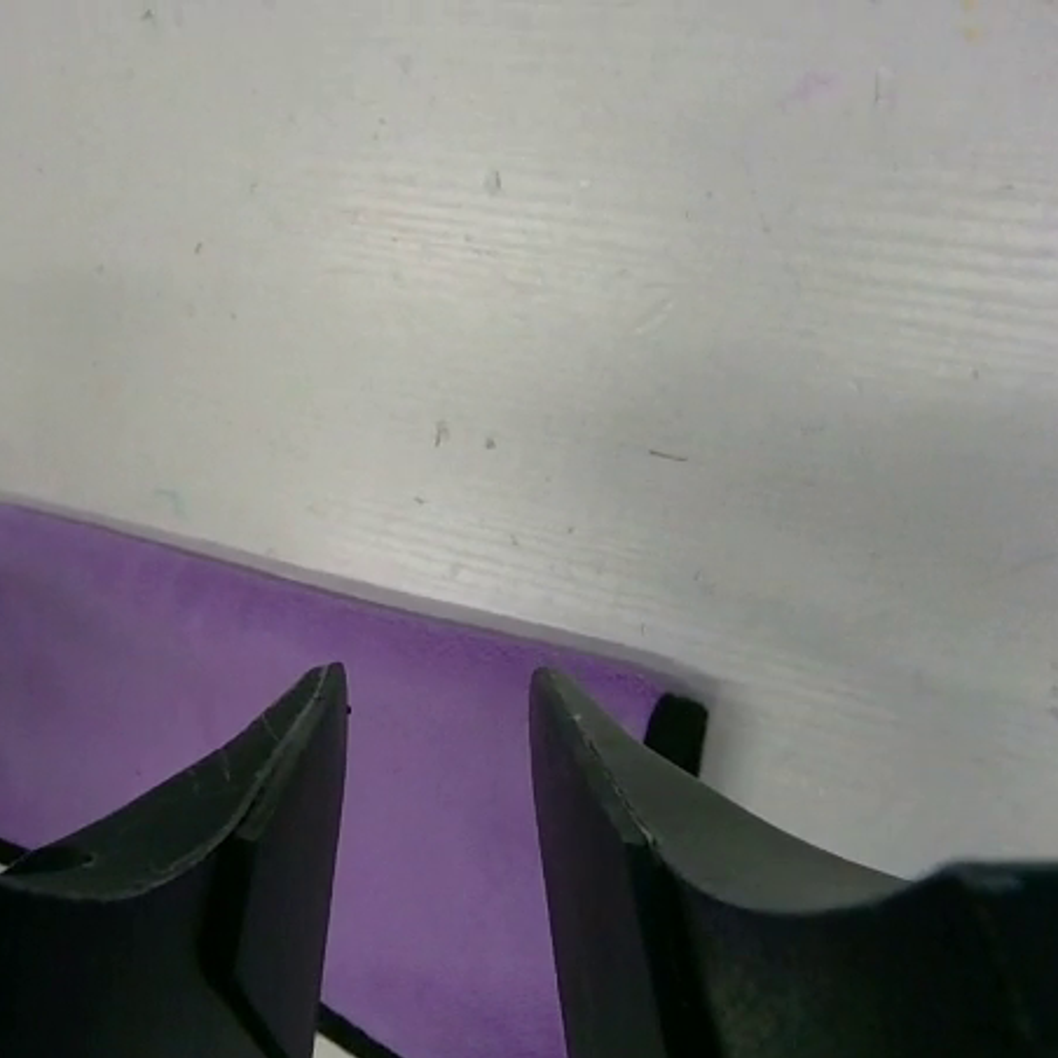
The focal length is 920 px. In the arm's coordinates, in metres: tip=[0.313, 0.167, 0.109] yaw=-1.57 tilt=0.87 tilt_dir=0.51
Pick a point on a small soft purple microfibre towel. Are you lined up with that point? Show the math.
Small soft purple microfibre towel: pixel (122, 654)
Spot straight below the gripper: (632, 597)
Error right in the picture ≈ -0.186 m
Error up in the picture ≈ -0.036 m
Picture right, in the arm's axes = (cos(yaw), sin(yaw)) = (cos(-1.57), sin(-1.57)) = (0.001, -1.000)
Picture up, in the arm's axes = (-sin(yaw), cos(yaw)) = (1.000, 0.001)
Move = error right * picture right + error up * picture up = -0.186 * (0.001, -1.000) + (-0.036) * (1.000, 0.001) = (-0.036, 0.186) m
New position = tip + move = (0.313, 0.167) + (-0.036, 0.186) = (0.277, 0.353) m
Distance to move = sqrt((-0.036)^2 + 0.186^2) = 0.189 m
Lined up (within 0.02 m)? 0.189 >= 0.02, so no
